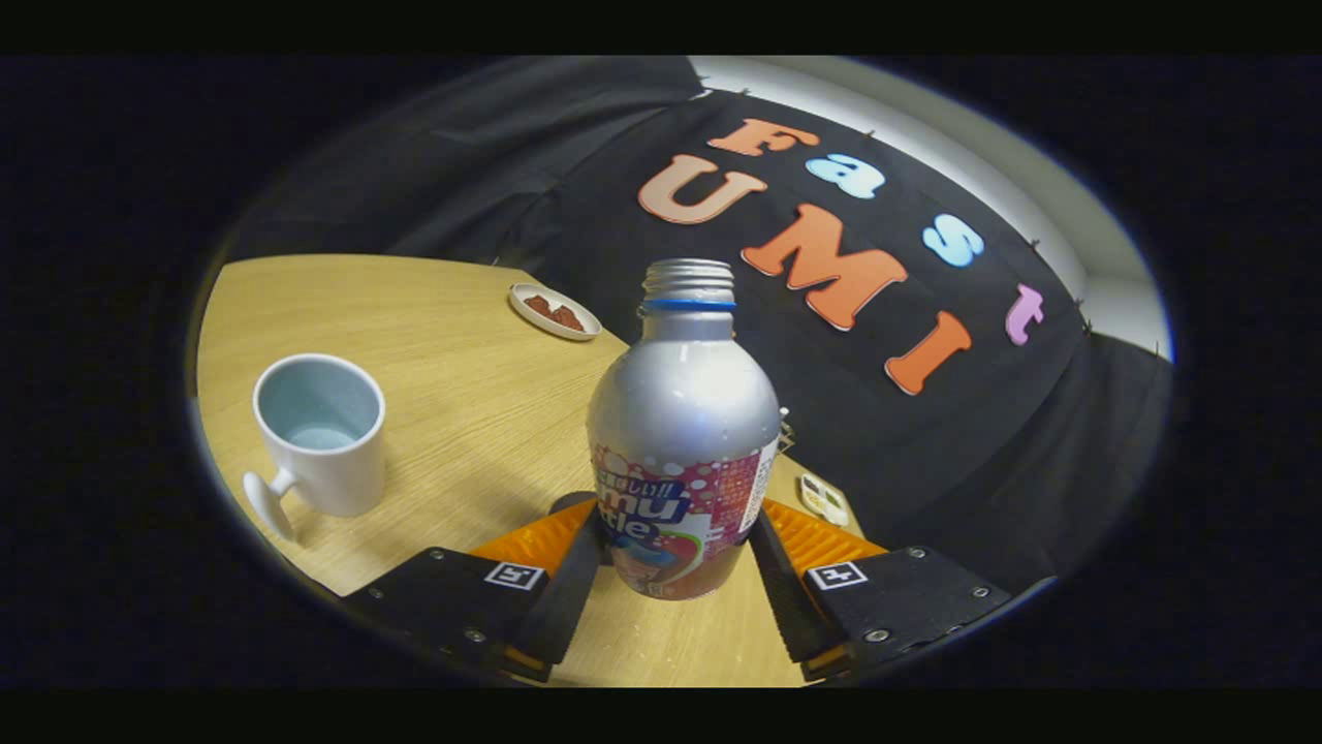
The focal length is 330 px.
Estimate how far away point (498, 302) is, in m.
0.58
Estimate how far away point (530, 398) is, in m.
0.39
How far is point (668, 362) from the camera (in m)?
0.10
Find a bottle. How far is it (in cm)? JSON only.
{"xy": [686, 406], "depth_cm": 9.3}
